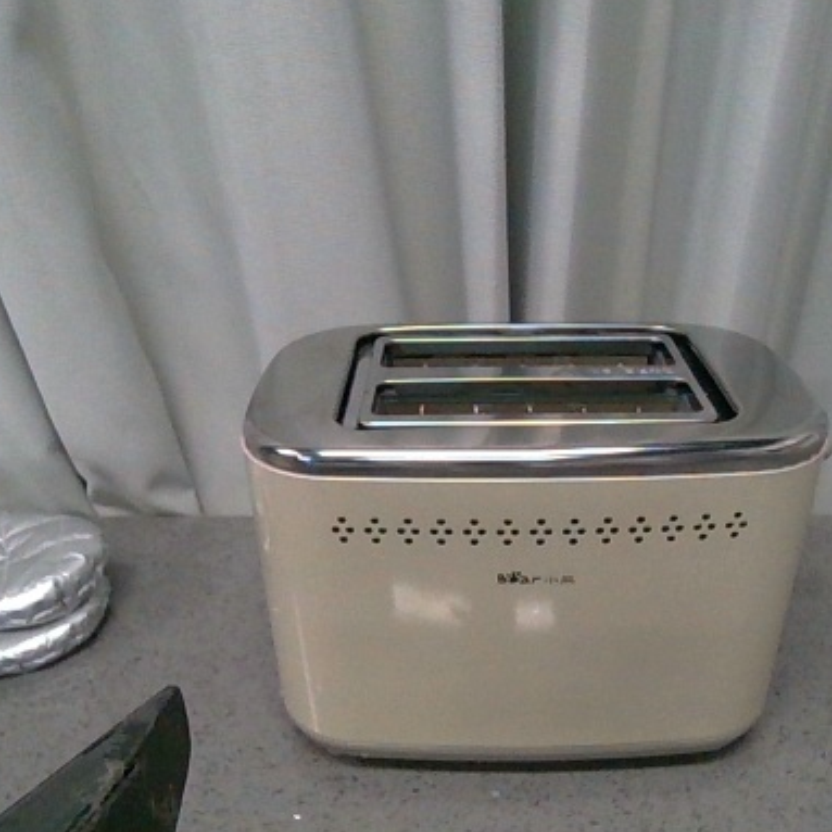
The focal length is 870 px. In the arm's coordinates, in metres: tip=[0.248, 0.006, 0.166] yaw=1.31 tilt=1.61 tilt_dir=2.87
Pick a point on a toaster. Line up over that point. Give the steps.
Toaster: at (533, 528)
Where the gripper would land: below the image
Gap right in the image ≈ 0.020 m
Gap up in the image ≈ 0.227 m
Image right, in the arm's axes = (cos(yaw), sin(yaw)) = (cos(1.31), sin(1.31)) = (0.258, 0.966)
Image up, in the arm's axes = (-sin(yaw), cos(yaw)) = (-0.966, 0.258)
Move = gap right × image right + gap up × image up = 0.020 × (0.258, 0.966) + 0.227 × (-0.966, 0.258) = (-0.214, 0.078) m
New position = tip + move = (0.248, 0.006) + (-0.214, 0.078) = (0.034, 0.084) m
Distance to move = √((-0.214)² + 0.078²) = 0.228 m
Lined up before the move (within 0.02 m)? 0.228 ≥ 0.02, so no
